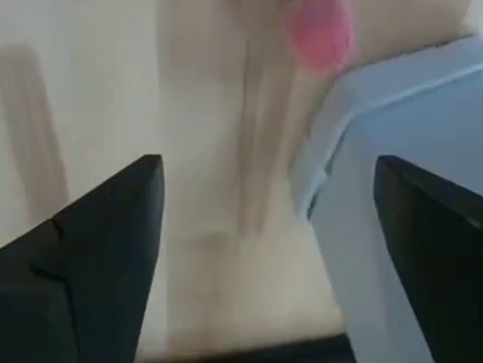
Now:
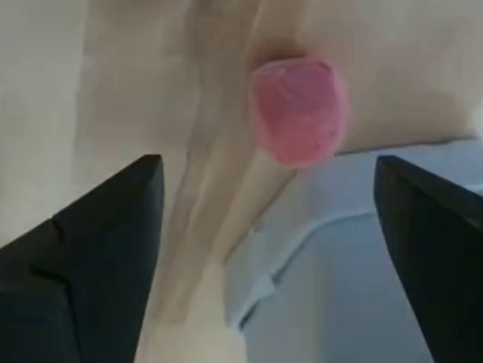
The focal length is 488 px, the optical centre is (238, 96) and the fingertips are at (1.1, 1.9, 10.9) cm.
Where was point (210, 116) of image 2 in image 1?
[255, 48]
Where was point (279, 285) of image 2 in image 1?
[331, 174]
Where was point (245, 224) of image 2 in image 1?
[300, 135]
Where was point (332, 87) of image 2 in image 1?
[341, 6]
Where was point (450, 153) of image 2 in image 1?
[453, 51]
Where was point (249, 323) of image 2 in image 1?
[314, 211]
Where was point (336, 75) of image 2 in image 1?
out of view
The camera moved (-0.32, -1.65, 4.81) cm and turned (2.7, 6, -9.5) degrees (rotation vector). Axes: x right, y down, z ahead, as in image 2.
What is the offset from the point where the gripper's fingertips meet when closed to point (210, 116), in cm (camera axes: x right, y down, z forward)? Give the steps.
Match in image 1: (255, 48)
Lens distortion: small
Without the rotation = (255, 48) rotated by (-2.7, -6, 9.5) degrees = (210, 70)
Disparity in y = 70 − 116 = -46 px
Pixels from centre = 70 − 96 = -26 px
Depth = (focal length × move down − pixels from centre × move ahead) ÷ disparity = (488 × (-1.65) − (-26) × 4.81) ÷ (-46) = (-805.2 − (-125.06)) ÷ (-46) = -680.14 ÷ (-46) = 14.8 cm
Right of the camera = (x − centre x) × depth ÷ focal length = (210 − 238) × 14.8 ÷ 488 = -0.8 cm
Down from the camera = (y − centre y) × depth ÷ focal length = (116 − 96) × 14.8 ÷ 488 = 0.6 cm
From the fingertips = (right, down, depth) − fingertips = (-0.8, 0.6, 14.8) − (1.1, 1.9, 10.9) = (-1.9, -1.3, 3.9) cm
Between the fingers? no
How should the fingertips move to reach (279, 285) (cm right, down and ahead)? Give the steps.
Match in image 1: (331, 174)
Lens distortion: small
Without the rotation = (331, 174) rotated by (-2.7, -6, 9.5) degrees = (264, 207)
Disparity in y = 207 − 285 = -78 px
Pixels from centre = 207 − 96 = 111 px
Depth = (focal length × move down − pixels from centre × move ahead) ÷ disparity = (488 × (-1.65) − 111 × 4.81) ÷ (-78) = (-805.2 − 533.91) ÷ (-78) = -1339.11 ÷ (-78) = 17.2 cm
Right of the camera = (x − centre x) × depth ÷ focal length = (279 − 238) × 17.2 ÷ 488 = 1.4 cm
Down from the camera = (y − centre y) × depth ÷ focal length = (285 − 96) × 17.2 ÷ 488 = 6.7 cm
From the fingertips = (right, down, depth) − fingertips = (1.4, 6.7, 17.2) − (1.1, 1.9, 10.9) = (0.3, 4.8, 6.3) cm
Between the fingers? no
